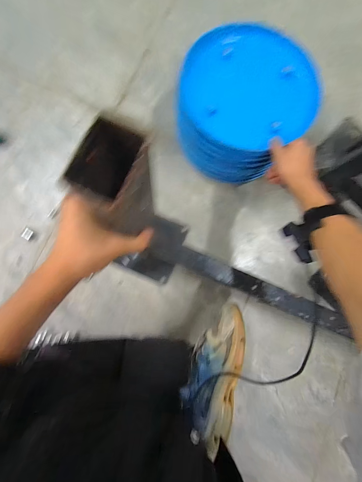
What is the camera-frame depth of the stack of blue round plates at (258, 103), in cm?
49.6
